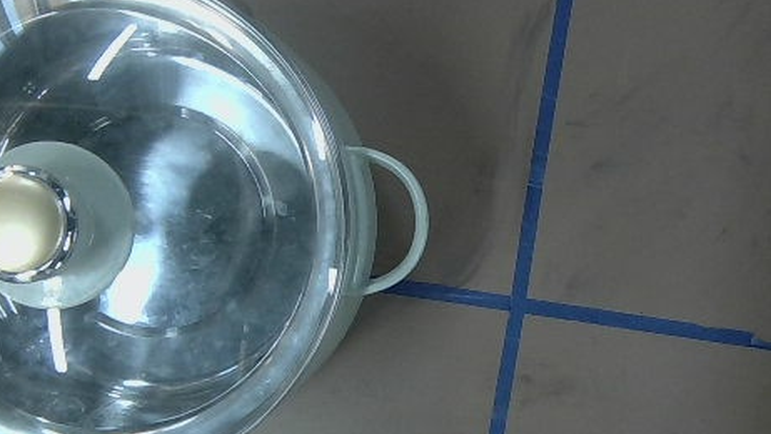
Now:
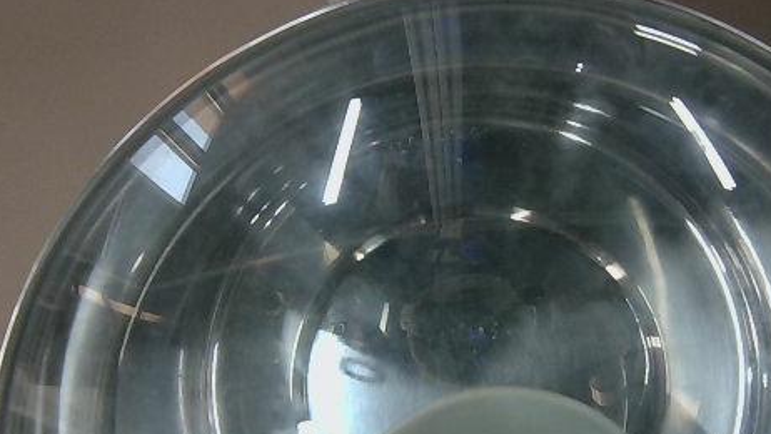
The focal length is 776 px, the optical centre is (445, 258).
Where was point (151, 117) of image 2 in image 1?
out of view
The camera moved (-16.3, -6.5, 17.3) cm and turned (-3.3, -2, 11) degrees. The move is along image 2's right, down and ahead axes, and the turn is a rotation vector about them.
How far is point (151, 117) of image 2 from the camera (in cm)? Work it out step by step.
Same point in image 1: out of view, so can't triangulate
Depth by eye ~ 18.0 cm
